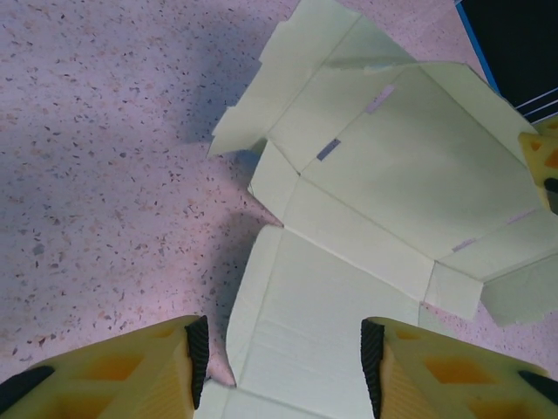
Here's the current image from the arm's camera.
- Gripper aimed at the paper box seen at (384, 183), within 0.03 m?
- No
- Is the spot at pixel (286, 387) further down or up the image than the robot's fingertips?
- In the image, the spot at pixel (286, 387) appears further down.
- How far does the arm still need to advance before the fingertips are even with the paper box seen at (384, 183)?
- 152 mm from the fingertips.
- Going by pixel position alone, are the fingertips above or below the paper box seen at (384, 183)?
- The fingertips appear below the paper box seen at (384, 183) in the image.
